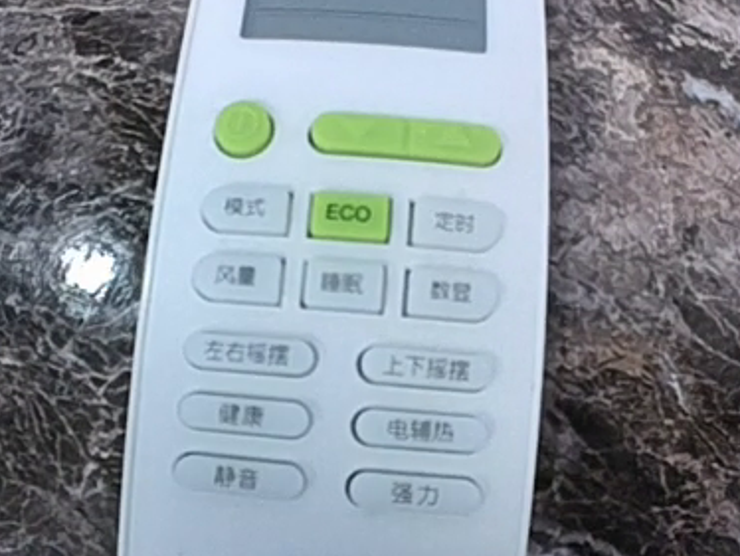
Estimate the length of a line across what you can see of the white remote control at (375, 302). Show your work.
Actual size ~ 5.4 cm
Opposite edges: (147, 282), (545, 318)
Size in pixels = sqrt((545 - 147)**2 + (318 - 282)**2) = 400 px
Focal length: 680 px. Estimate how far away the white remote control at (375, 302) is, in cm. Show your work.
Distance from the camera = focal length * actual size / size in pixels = 680 * 5.4 / 400 = 9.2 cm
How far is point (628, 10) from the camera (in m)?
0.107
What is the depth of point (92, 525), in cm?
10.3
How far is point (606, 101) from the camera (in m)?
0.105
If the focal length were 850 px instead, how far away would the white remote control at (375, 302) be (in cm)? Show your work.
Distance from the camera = focal length * actual size / size in pixels = 850 * 5.4 / 400 = 11.5 cm
